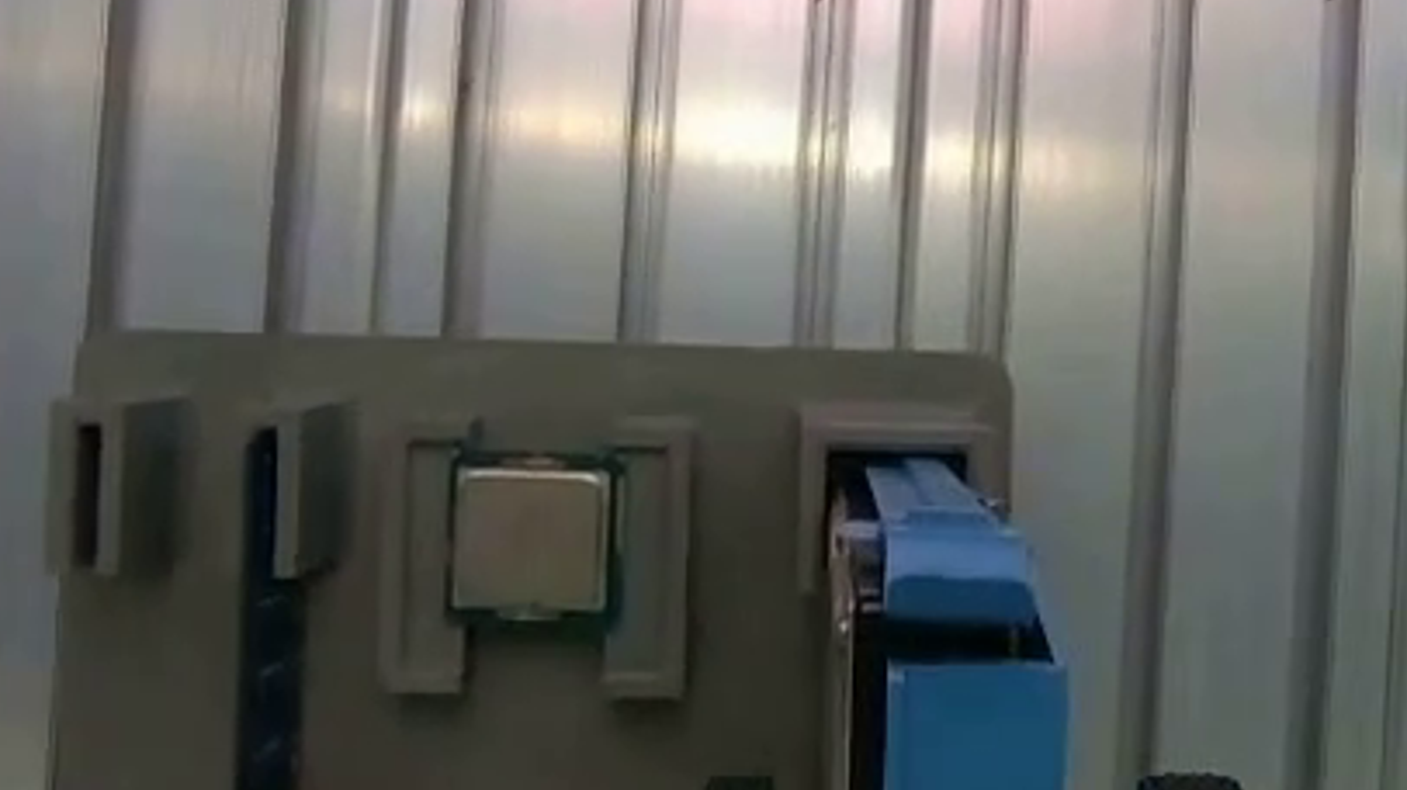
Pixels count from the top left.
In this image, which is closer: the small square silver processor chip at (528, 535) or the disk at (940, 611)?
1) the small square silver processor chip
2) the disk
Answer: 2) the disk
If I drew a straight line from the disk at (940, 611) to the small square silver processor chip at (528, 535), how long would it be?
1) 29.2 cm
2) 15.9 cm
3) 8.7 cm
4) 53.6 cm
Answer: 2) 15.9 cm
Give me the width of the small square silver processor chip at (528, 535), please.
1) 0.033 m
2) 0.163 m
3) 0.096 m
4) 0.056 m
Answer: 1) 0.033 m
